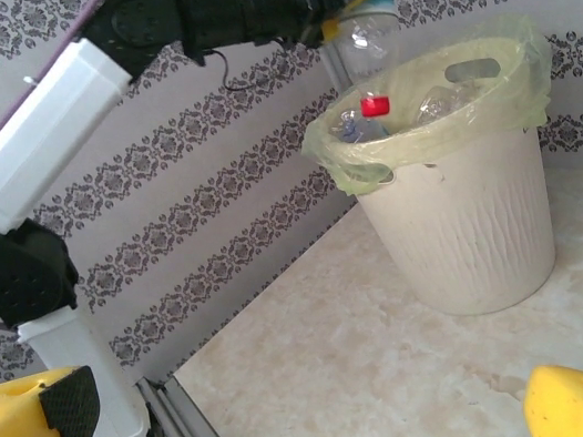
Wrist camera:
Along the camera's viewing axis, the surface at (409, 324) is 63.3 cm out.
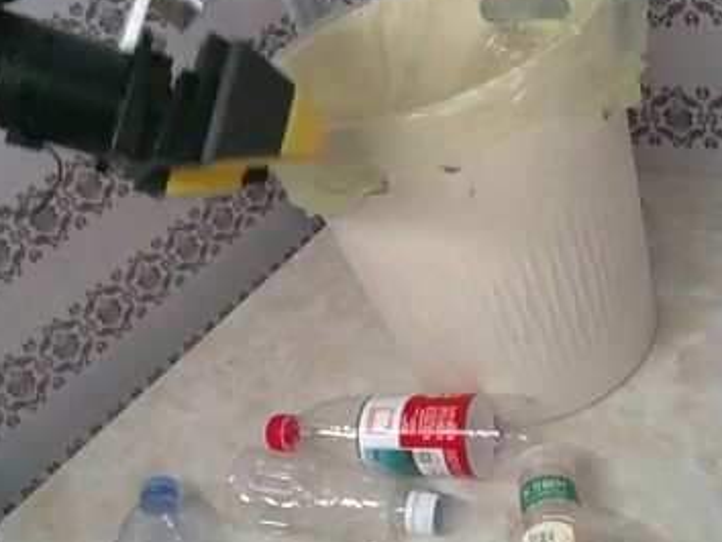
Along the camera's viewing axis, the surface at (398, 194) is 51.1 cm out.
